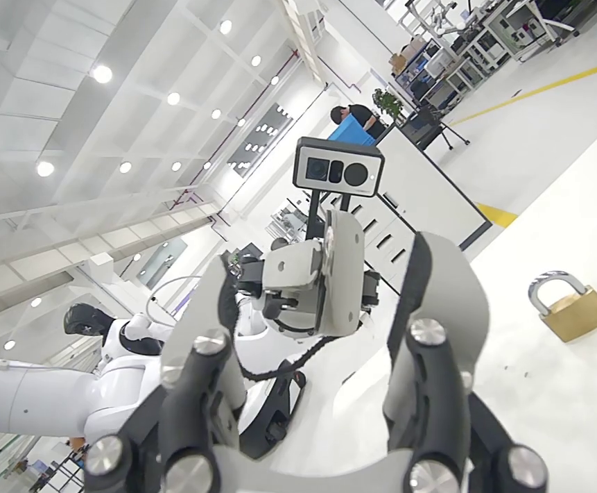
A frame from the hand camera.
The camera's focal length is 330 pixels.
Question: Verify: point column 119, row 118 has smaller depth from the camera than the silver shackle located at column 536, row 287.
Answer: No

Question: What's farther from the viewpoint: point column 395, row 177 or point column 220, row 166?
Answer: My answer is point column 220, row 166.

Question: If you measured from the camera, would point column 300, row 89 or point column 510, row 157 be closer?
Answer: Closer: point column 510, row 157

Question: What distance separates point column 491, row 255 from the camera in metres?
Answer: Approximately 0.44 m.

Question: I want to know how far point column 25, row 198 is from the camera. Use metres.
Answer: The depth is 3.85 m.

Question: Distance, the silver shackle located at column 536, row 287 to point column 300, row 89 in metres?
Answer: I get 6.56 m.

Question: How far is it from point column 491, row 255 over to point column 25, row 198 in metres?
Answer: About 4.98 m apart.

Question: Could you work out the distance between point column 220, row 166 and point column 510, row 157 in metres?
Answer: roughly 4.98 m

